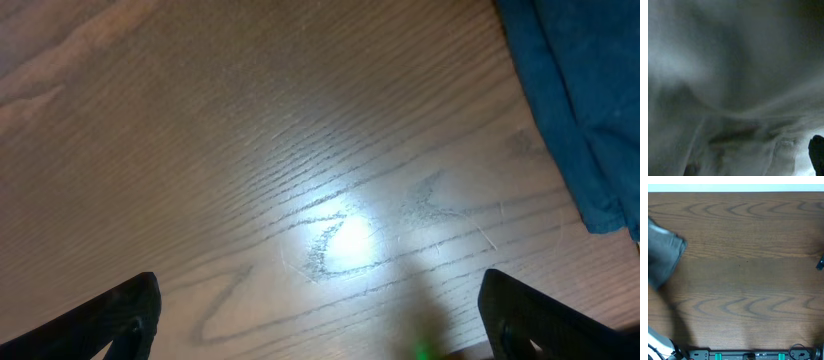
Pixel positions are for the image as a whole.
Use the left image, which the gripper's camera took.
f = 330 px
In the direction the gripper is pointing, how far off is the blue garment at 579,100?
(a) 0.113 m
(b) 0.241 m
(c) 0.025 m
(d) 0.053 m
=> a
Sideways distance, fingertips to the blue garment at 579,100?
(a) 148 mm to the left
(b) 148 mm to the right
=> b
